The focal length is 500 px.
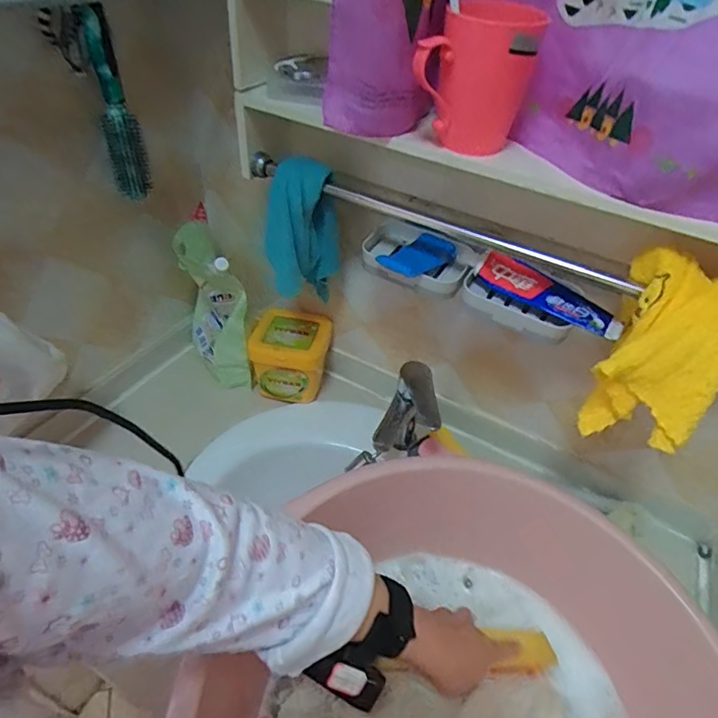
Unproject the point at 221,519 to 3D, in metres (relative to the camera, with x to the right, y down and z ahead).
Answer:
(-0.084, 0.098, 0.303)

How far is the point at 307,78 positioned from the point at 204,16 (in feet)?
0.50

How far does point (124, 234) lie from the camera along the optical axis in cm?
70.3

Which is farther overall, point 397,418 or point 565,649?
point 397,418

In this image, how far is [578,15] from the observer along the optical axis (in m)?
0.43

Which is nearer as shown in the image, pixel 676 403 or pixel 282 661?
pixel 282 661

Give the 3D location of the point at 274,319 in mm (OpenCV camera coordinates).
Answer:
(-138, -63, 813)

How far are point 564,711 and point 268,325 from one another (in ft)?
2.04

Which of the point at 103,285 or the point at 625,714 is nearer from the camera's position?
the point at 625,714

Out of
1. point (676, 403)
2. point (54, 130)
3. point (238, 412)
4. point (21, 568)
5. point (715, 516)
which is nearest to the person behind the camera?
point (21, 568)

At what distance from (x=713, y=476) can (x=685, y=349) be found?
32.6 cm

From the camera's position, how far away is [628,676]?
51.1 cm

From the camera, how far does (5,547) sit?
0.665 ft

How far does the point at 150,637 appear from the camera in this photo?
29.1 centimetres

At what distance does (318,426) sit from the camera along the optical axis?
0.79 meters

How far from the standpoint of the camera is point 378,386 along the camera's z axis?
2.858ft

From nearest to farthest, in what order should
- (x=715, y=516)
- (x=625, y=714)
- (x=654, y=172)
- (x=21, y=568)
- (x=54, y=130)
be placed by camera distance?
1. (x=21, y=568)
2. (x=654, y=172)
3. (x=625, y=714)
4. (x=54, y=130)
5. (x=715, y=516)

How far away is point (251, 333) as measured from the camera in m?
0.79

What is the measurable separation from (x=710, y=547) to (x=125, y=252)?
3.048ft

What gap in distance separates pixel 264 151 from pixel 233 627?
50.8cm

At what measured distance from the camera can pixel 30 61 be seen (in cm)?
45.7

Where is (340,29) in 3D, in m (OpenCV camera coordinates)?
(-0.016, -0.278, 0.421)

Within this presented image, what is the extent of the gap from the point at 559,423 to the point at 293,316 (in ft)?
1.45
